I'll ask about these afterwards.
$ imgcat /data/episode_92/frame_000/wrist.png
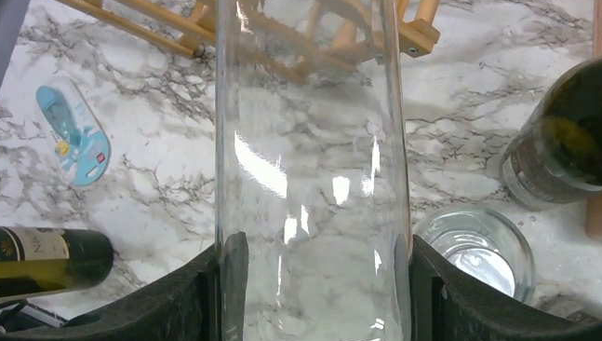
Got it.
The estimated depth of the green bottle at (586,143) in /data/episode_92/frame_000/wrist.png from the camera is one hundred ninety-six millimetres.
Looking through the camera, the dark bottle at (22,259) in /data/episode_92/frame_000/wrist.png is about four hundred thirteen millimetres away.
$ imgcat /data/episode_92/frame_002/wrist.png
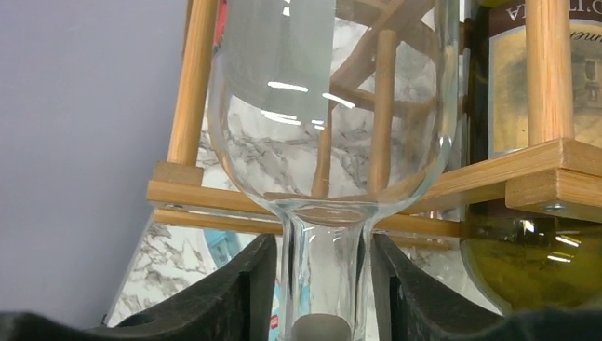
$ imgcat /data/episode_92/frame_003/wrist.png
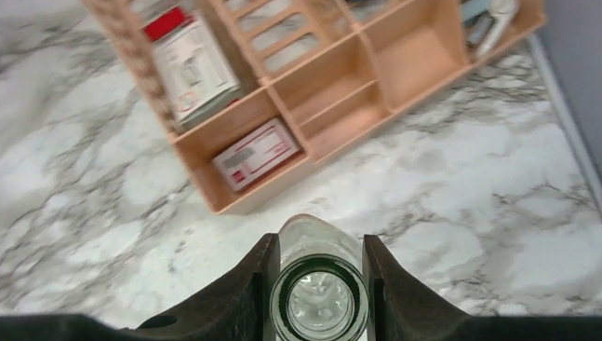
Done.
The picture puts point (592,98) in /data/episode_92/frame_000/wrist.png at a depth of one hundred eighty-nine millimetres.
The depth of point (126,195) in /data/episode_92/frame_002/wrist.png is five hundred twenty-nine millimetres.
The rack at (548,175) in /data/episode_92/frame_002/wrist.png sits one hundred seven millimetres from the camera.
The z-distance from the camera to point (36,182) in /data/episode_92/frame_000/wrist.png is five hundred eighty-one millimetres.
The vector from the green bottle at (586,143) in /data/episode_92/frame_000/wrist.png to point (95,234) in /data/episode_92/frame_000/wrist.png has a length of five hundred twenty millimetres.
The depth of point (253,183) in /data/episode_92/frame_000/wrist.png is one hundred twenty-two millimetres.
